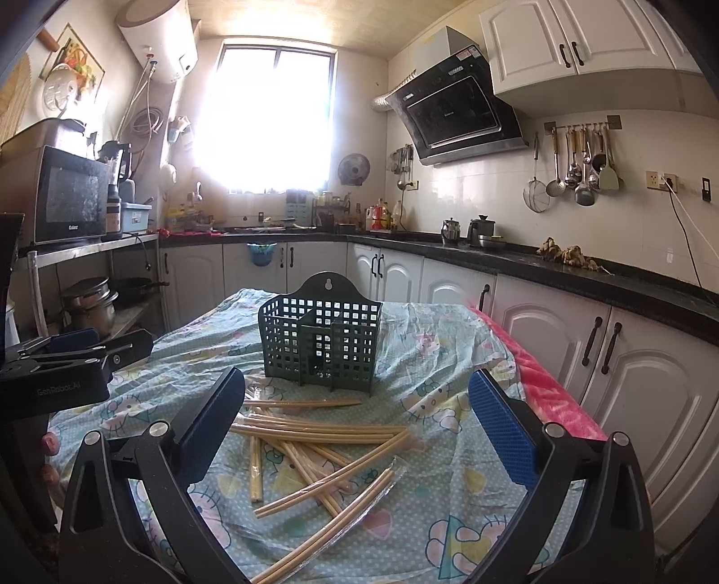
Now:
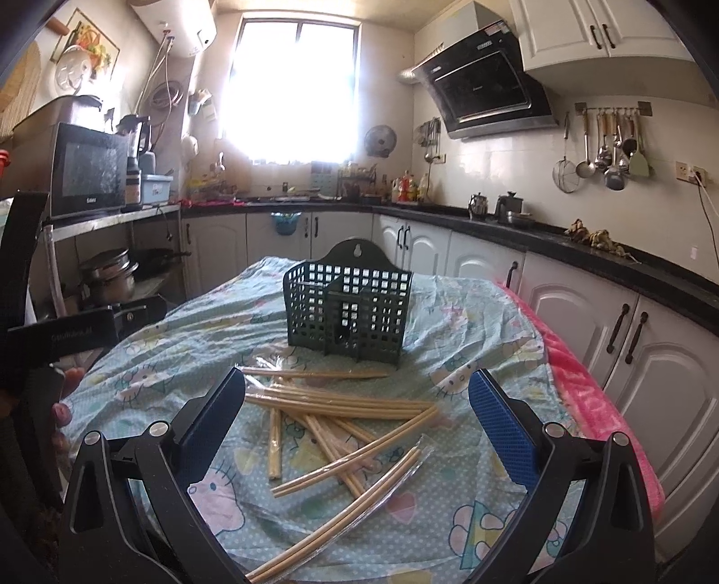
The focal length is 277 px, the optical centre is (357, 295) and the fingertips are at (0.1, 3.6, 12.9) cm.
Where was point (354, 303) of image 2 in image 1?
[326, 335]
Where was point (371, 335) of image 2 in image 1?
[344, 365]
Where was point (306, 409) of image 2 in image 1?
[284, 437]
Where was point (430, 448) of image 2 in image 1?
[403, 469]
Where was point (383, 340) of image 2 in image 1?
[355, 369]
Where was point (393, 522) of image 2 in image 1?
[371, 538]
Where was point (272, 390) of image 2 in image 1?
[251, 419]
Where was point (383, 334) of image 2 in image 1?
[355, 364]
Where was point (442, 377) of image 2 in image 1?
[414, 402]
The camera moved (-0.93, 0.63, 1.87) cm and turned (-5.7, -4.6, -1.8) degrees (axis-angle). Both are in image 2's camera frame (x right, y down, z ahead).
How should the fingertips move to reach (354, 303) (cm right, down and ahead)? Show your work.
In image 1: (326, 335)
Lens distortion: small
Without the rotation = (326, 335) rotated by (5.7, 4.6, 1.8) degrees = (348, 306)
Disparity in x = 348 - 354 = -6 px, too small to triangulate
Depth by eye ≈ 36.6 cm
Right of the camera = (x - centre x) × depth / focal length = (354 - 357) × 36.6 / 277 = -0.4 cm
Down from the camera = (y - centre y) × depth / focal length = (303 - 295) × 36.6 / 277 = 1.1 cm
From the fingertips = (right, down, depth) - fingertips = (-0.4, 1.1, 36.6) - (0.1, 3.6, 12.9) = (-0.5, -2.5, 23.7) cm
If I closed now, would that point be between the fingertips? no
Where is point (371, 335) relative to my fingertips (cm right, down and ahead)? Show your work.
In image 1: (344, 365)
Lens distortion: small
Without the rotation = (344, 365) rotated by (5.7, 4.6, 1.8) degrees = (365, 336)
Disparity in x = 365 - 371 = -6 px, too small to triangulate
Depth by eye ≈ 37.7 cm
Right of the camera = (x - centre x) × depth / focal length = (371 - 357) × 37.7 / 277 = 1.9 cm
Down from the camera = (y - centre y) × depth / focal length = (335 - 295) × 37.7 / 277 = 5.4 cm
From the fingertips = (right, down, depth) - fingertips = (1.9, 5.4, 37.7) - (0.1, 3.6, 12.9) = (1.8, 1.8, 24.8) cm
If I closed now, would that point be between the fingertips? no
